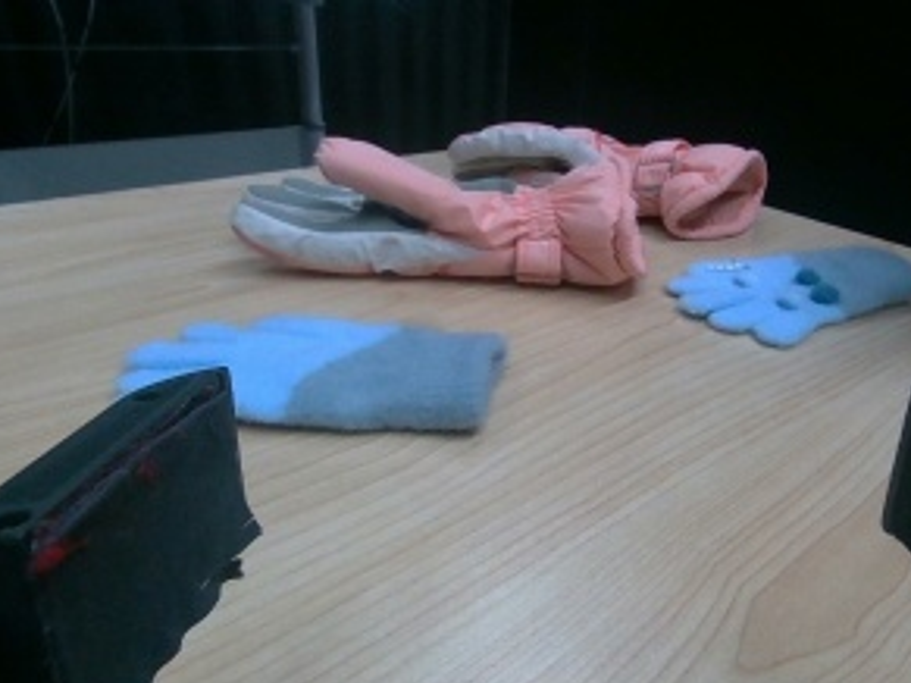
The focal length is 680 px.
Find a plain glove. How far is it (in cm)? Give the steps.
Position in the image: (320, 374)
Opposite edges: (127, 362), (496, 383)
Apparent span = √((496 − 127)² + (383 − 362)²) = 370 px
True span ≈ 13.6 cm
Distance = focal length × true span / apparent span = 680 × 13.6 / 370 = 25.0 cm
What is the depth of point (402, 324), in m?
0.303
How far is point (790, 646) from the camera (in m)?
0.162
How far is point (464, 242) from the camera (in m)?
0.331
